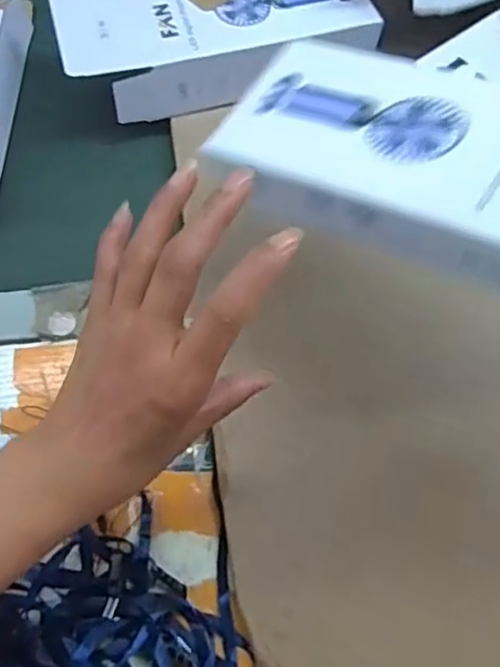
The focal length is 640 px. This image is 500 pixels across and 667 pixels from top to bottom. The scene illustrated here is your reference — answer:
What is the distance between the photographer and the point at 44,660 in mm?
359

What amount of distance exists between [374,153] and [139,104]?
23.7 cm

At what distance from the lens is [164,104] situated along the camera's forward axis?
49.8cm

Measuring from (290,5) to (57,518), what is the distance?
1.412ft

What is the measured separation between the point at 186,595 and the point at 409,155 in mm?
283

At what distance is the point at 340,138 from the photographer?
0.340 metres

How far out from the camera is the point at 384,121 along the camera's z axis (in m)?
0.339

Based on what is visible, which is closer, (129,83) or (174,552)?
(174,552)

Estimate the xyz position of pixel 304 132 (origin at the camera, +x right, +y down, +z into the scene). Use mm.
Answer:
(28, -112, 348)

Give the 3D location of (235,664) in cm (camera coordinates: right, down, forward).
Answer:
(-1.2, 19.0, 39.5)

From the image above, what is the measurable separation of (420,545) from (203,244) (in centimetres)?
26.2

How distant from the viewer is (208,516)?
16.70 inches

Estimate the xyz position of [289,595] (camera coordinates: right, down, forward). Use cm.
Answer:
(2.0, 15.0, 39.7)

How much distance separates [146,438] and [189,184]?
0.371 feet

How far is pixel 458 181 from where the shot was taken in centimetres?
30.8

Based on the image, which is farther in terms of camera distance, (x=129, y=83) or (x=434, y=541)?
(x=129, y=83)

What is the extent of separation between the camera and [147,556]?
0.405m

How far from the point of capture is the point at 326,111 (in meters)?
0.351

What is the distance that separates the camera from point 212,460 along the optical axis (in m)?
0.432

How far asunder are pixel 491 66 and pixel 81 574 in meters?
0.464
